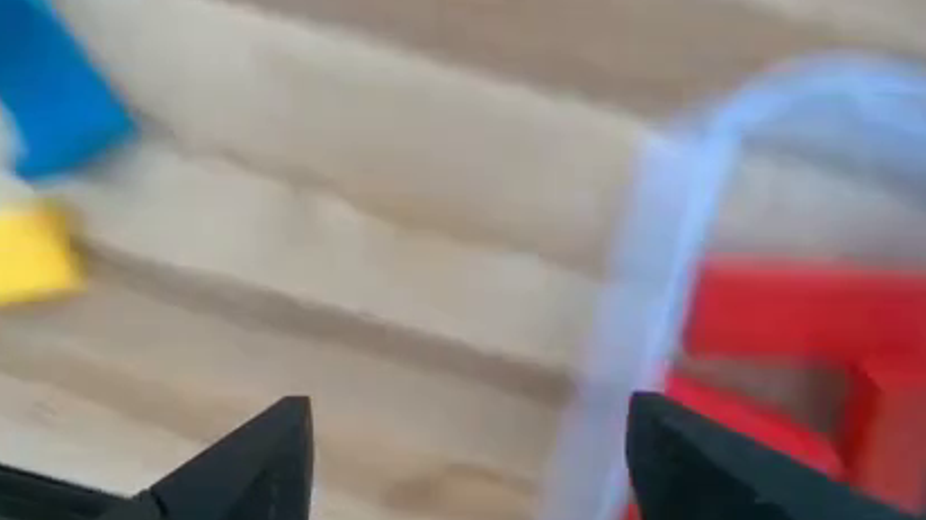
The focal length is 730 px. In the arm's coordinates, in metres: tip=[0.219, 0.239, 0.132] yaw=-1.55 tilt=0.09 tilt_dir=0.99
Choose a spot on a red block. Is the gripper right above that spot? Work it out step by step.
Red block: pixel (837, 343)
Spot straight below the gripper: (471, 227)
Gap right in the picture ~ 0.114 m
Gap up in the picture ~ -0.029 m
Picture right, in the arm's axes = (cos(yaw), sin(yaw)) = (cos(-1.55), sin(-1.55)) = (0.021, -1.000)
Picture up, in the arm's axes = (-sin(yaw), cos(yaw)) = (1.000, 0.021)
Move = gap right * picture right + gap up * picture up = 0.114 * (0.021, -1.000) + (-0.029) * (1.000, 0.021) = (-0.027, -0.115) m
New position = tip + move = (0.219, 0.239) + (-0.027, -0.115) = (0.192, 0.124) m
Distance to move = sqrt((-0.027)**2 + (-0.115)**2) = 0.118 m
Lined up (within 0.02 m)? 0.118 >= 0.02, so no
